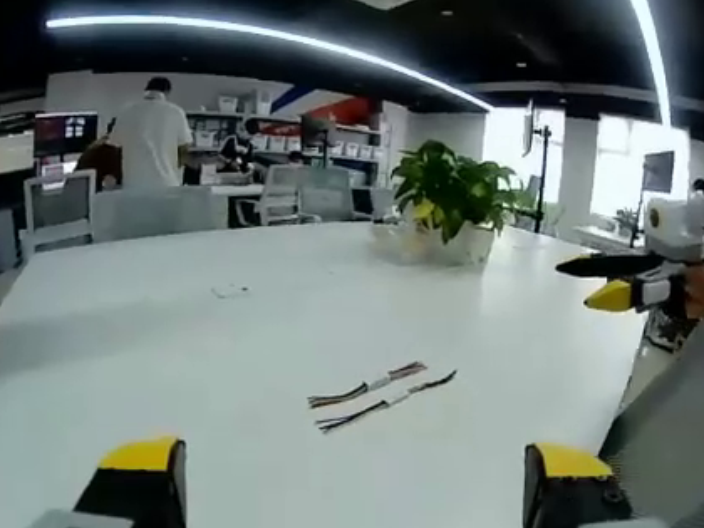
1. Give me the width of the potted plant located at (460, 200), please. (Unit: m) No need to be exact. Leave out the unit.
0.30
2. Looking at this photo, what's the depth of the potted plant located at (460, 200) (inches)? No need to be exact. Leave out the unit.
34
